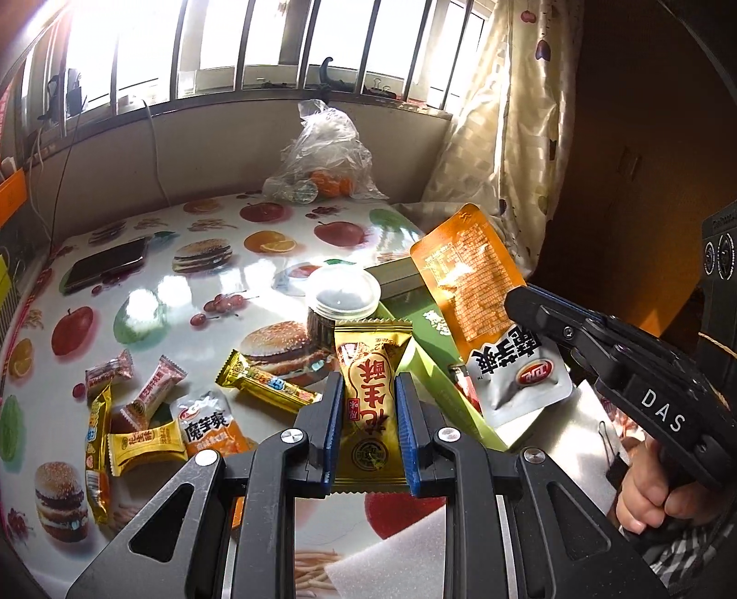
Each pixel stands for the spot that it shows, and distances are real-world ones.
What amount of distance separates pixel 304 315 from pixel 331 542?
22.9 centimetres

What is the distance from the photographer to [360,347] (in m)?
0.12

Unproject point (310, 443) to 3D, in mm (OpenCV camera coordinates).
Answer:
(-16, 39, 76)

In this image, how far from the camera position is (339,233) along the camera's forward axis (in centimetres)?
44.8

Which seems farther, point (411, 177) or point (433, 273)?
point (411, 177)

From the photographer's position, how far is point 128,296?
10.76 inches

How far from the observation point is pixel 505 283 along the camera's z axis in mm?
140

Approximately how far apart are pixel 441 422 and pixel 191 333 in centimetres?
27.3

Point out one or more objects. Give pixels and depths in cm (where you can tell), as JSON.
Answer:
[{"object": "clear lid", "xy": [343, 300]}, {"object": "curtain", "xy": [498, 138], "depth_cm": 56.6}, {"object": "phone", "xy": [106, 267]}, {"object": "gold snack bar", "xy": [372, 406], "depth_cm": 10.6}]

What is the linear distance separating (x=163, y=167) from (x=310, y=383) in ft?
1.77

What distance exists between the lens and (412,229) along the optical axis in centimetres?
50.2

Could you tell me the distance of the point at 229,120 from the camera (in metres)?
0.44

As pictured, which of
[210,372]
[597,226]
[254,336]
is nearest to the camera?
[210,372]

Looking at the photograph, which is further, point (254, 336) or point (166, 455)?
point (254, 336)

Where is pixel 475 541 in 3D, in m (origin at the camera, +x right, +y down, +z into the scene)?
(0.022, 0.047, 0.040)

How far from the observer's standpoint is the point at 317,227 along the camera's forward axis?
17.80 inches

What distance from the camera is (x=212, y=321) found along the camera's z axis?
27.7 cm

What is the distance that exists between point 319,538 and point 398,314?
9.72 inches
